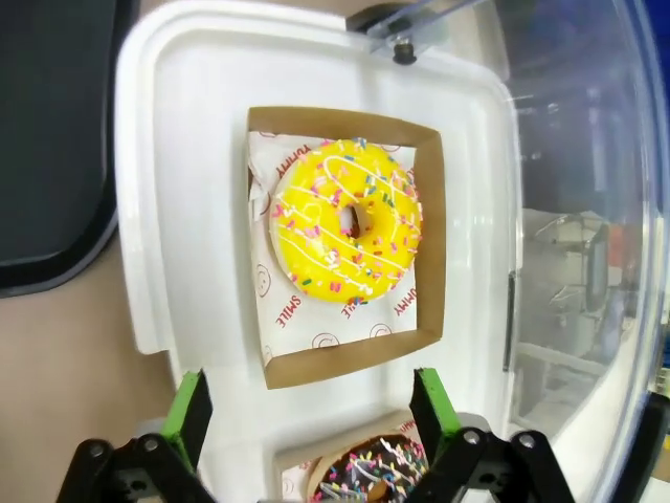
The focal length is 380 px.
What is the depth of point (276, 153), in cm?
19.9
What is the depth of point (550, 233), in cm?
30.5
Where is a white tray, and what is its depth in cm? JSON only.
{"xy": [201, 62], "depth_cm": 17.6}
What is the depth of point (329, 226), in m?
0.19
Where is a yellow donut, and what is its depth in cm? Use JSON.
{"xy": [333, 266], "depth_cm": 19.3}
